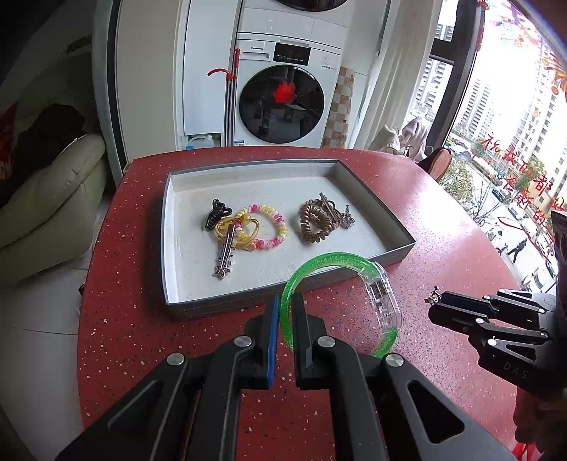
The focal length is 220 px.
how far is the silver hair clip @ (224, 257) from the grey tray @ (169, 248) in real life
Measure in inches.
2.5

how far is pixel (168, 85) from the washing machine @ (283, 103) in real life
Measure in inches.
25.8

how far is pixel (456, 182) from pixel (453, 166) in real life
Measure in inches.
14.2

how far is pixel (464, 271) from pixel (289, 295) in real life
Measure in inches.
13.3

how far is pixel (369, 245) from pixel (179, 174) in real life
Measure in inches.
11.1

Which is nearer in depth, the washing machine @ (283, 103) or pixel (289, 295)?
pixel (289, 295)

